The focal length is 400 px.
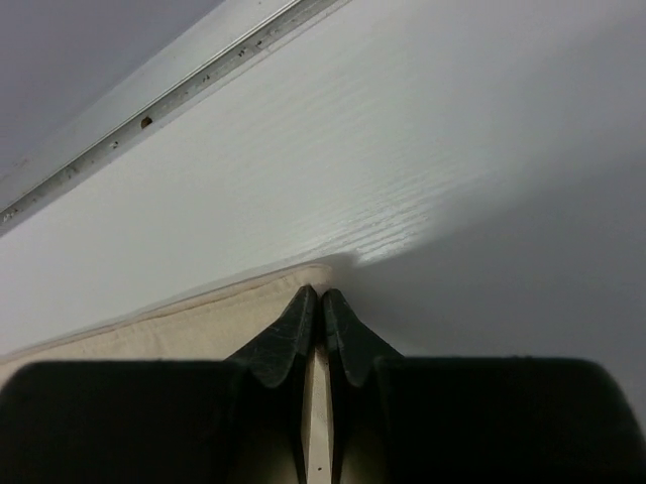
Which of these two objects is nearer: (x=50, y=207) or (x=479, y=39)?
(x=479, y=39)

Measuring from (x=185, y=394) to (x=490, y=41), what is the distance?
0.133 m

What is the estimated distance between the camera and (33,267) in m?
0.236

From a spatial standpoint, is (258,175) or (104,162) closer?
(258,175)

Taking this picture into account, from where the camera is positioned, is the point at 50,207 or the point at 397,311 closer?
the point at 397,311

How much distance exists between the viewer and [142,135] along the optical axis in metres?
0.189

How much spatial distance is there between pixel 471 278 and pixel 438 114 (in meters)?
0.056

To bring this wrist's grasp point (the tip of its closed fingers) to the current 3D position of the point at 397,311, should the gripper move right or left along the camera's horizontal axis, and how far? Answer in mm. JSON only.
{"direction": "right", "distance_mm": 30}

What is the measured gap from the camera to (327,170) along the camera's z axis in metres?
0.150

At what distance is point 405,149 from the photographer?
13.7 centimetres

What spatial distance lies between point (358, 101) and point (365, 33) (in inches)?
0.91

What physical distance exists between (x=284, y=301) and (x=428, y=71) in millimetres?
97

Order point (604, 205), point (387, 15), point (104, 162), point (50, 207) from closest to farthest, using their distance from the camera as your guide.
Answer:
1. point (604, 205)
2. point (387, 15)
3. point (104, 162)
4. point (50, 207)

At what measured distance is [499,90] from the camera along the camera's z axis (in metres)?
0.123

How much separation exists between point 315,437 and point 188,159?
129 mm

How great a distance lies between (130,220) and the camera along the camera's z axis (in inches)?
7.73

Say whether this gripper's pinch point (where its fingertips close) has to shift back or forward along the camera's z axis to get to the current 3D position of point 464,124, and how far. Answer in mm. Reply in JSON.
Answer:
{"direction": "back", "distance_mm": 21}

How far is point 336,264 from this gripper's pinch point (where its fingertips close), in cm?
1.3

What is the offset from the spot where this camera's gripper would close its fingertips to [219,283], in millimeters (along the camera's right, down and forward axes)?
(-42, 0, 27)

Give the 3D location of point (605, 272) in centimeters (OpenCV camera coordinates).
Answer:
(8.4, 0.9, 11.6)

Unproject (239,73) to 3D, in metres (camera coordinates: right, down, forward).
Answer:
(-0.033, -0.069, 0.162)

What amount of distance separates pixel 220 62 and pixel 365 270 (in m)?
0.108

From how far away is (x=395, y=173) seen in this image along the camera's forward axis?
139 millimetres

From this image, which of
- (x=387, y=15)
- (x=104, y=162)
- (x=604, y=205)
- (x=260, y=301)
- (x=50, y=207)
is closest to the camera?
(x=604, y=205)

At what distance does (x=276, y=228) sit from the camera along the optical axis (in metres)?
0.161

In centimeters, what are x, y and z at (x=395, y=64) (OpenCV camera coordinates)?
(2.5, -6.0, 13.5)

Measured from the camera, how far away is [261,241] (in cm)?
16.5
